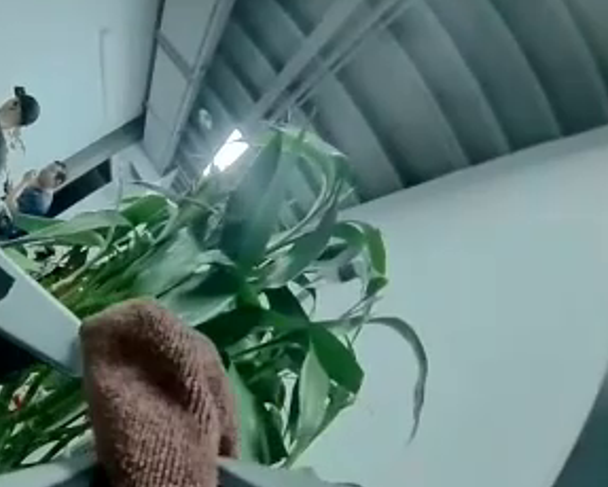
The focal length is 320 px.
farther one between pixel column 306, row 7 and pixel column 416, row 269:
pixel column 306, row 7
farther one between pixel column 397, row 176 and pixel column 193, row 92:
pixel column 193, row 92
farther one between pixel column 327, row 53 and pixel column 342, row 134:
pixel column 342, row 134
